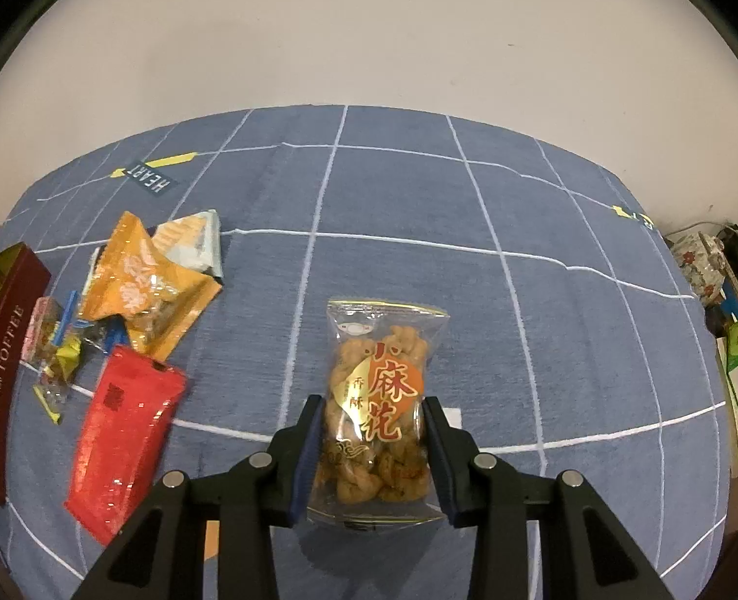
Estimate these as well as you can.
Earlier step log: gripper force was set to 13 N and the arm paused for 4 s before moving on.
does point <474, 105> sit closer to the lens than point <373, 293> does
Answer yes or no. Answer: No.
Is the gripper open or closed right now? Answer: The gripper is partly open, with its two fingers on either side of a clear snack packet.
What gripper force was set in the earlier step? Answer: 13 N
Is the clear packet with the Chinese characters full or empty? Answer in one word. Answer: Full
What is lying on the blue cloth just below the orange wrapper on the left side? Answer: A shiny red packet is lying just below the orange wrapper.
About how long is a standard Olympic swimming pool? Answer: 50 metres
